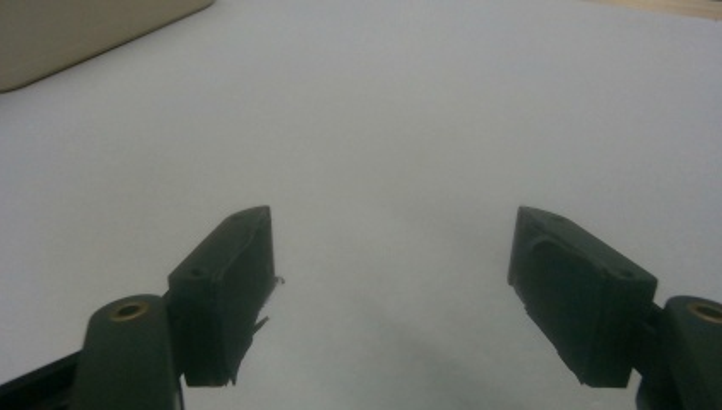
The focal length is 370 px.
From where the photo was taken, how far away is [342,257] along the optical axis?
0.595 feet

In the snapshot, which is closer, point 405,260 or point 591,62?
point 405,260

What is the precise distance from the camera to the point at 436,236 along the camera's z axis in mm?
183

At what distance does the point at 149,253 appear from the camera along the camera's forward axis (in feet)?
0.637

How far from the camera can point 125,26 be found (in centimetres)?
36.7

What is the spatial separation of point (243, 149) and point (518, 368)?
198 mm

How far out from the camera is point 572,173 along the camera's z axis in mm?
202

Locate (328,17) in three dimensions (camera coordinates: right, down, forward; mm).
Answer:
(-32, -186, 368)

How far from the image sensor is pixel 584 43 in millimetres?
288

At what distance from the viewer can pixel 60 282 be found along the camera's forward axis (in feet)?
0.615

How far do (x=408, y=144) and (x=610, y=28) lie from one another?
21.4 centimetres

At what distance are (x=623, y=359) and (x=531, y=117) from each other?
197 mm

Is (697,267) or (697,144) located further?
(697,144)

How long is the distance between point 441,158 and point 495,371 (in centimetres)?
12.1

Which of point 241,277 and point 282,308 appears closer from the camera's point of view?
point 241,277

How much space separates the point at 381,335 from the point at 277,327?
0.149ft

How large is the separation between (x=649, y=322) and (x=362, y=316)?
0.360 ft

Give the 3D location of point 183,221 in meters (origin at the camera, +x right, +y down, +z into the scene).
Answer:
(-0.099, 0.009, 0.207)

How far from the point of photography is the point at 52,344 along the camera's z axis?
6.52 inches

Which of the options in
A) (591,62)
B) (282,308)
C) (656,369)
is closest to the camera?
(656,369)

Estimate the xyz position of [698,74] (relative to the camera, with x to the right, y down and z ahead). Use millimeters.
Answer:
(226, -87, 248)

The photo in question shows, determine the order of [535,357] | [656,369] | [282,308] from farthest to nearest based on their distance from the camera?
[282,308]
[535,357]
[656,369]

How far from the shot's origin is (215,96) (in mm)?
291
